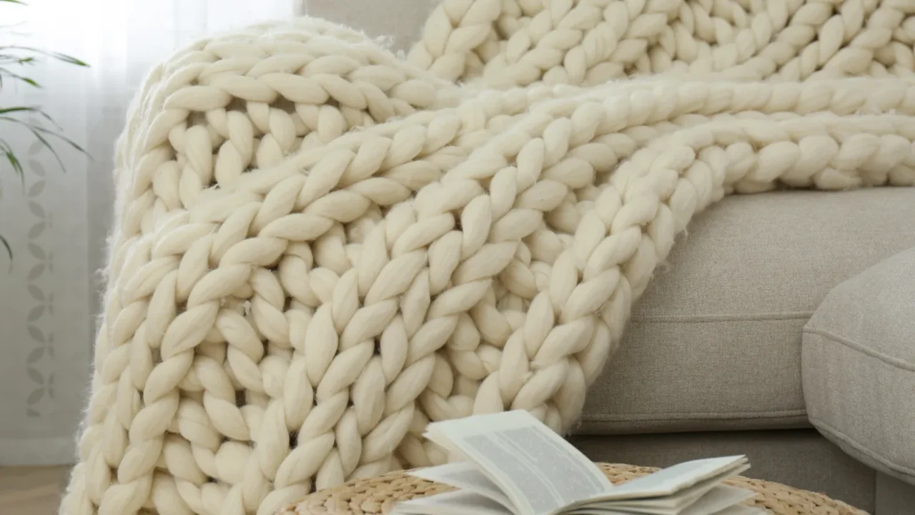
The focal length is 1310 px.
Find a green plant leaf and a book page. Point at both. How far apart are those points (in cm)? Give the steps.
Green plant leaf: at (49, 53), depth ≈ 227.4 cm
Book page: at (677, 479), depth ≈ 95.5 cm
Gap in the image plane ≈ 101.1 cm
Depth gap = 227.4 − 95.5 = 131.9 cm
Straight-line distance = √(gap in the image plane² + depth gap²) = √(101.1² + 131.9²) = 166.2 cm
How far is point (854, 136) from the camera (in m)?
1.453
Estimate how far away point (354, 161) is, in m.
1.233
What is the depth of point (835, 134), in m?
1.457
